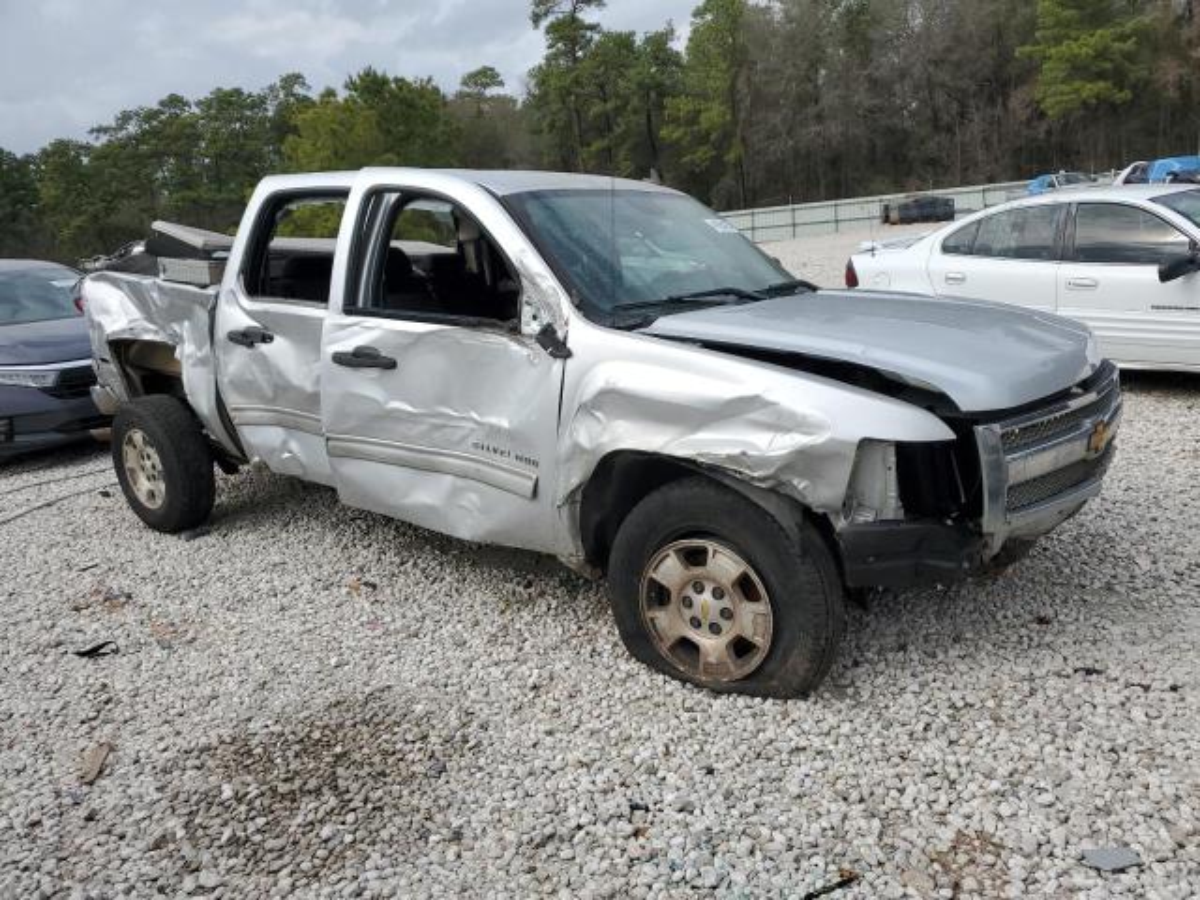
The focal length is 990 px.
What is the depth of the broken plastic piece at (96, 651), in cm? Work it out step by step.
Edges: (74, 655), (116, 644)
Actual span ≈ 18.6 cm
Span in the image = √((116 − 74)² + (655 − 644)²) = 43 px
Depth = focal length × actual span / span in the image = 990 × 18.6 / 43 = 428.2 cm
